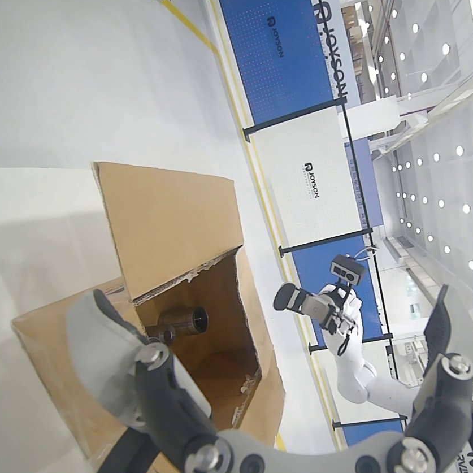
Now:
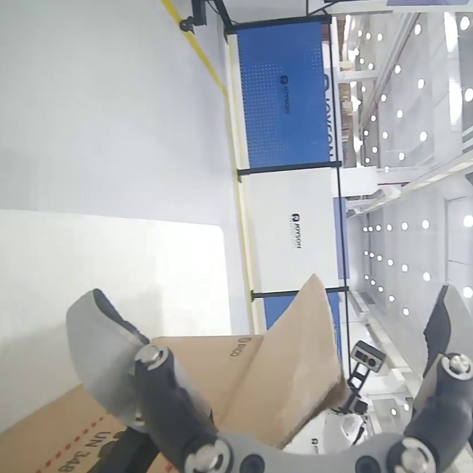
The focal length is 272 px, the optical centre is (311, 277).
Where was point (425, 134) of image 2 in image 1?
[447, 46]
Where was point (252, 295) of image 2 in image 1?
[280, 251]
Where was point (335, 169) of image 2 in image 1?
[341, 107]
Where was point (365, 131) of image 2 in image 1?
[379, 57]
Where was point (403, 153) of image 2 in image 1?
[425, 74]
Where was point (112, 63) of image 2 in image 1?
[103, 51]
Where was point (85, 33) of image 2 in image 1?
[73, 31]
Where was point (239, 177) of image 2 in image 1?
[247, 136]
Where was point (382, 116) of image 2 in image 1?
[396, 35]
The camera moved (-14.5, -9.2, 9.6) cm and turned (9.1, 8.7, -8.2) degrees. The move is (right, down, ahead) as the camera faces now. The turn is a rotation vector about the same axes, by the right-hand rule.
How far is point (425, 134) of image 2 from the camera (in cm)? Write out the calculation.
Same point in image 1: (447, 46)
Lens distortion: too large to triangulate
Depth by eye ≈ 579.5 cm
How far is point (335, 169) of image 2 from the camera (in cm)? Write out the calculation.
Same point in image 1: (341, 107)
Lens distortion: too large to triangulate
Depth by eye ≈ 292.6 cm
